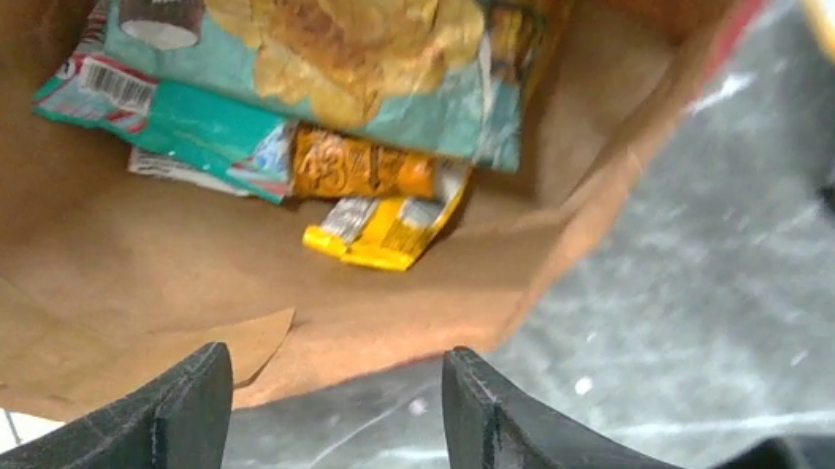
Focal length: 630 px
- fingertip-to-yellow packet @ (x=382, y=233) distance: 19.0 cm.
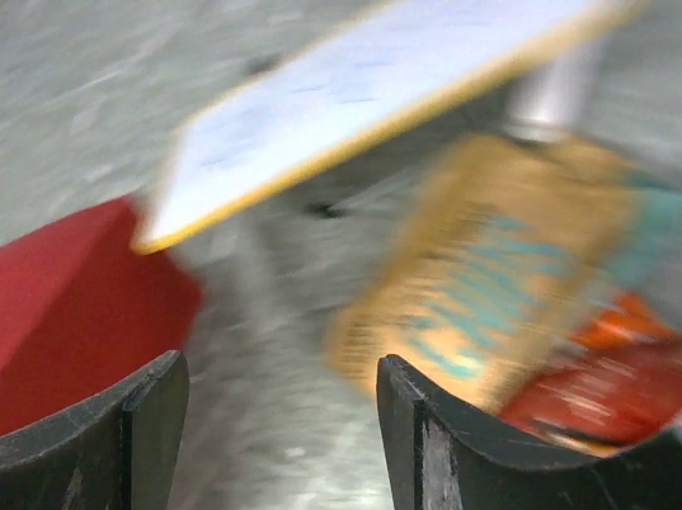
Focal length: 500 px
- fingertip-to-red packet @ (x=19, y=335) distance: 20.5 cm.
